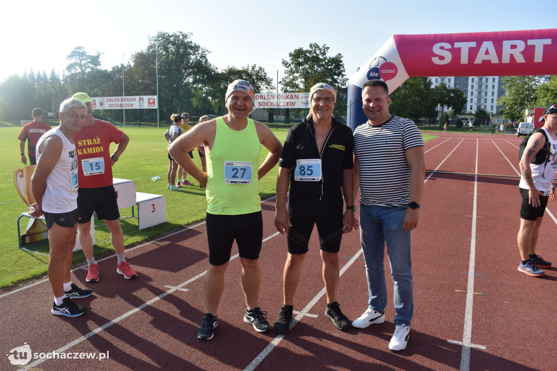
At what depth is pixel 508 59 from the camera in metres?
10.8

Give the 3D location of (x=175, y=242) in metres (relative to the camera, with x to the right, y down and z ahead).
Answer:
(-1.65, 0.92, 6.00)

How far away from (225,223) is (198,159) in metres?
14.6

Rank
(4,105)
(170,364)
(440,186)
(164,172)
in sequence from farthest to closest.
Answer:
(4,105) → (164,172) → (440,186) → (170,364)

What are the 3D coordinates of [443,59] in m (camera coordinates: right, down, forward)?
(5.04, -3.86, 11.42)

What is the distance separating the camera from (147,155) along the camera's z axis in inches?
746

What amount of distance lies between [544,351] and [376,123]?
239 centimetres

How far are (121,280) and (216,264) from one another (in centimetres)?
191

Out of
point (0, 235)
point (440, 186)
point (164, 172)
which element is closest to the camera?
point (0, 235)

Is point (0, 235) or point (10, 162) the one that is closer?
point (0, 235)

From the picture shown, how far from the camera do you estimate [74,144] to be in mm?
3844

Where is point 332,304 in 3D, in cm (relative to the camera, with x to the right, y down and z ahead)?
(52, 115, 362)

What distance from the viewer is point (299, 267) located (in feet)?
11.5

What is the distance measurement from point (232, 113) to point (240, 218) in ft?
2.96

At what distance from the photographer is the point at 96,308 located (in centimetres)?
385

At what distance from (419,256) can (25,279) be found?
522cm

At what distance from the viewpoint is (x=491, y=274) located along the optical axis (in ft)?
15.9

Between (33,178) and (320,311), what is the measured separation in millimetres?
3030

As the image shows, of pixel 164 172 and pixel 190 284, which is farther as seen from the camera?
pixel 164 172

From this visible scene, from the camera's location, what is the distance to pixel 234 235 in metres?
3.33

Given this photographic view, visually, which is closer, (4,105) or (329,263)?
(329,263)

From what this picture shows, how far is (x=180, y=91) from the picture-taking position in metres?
67.1

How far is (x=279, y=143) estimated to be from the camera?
140 inches
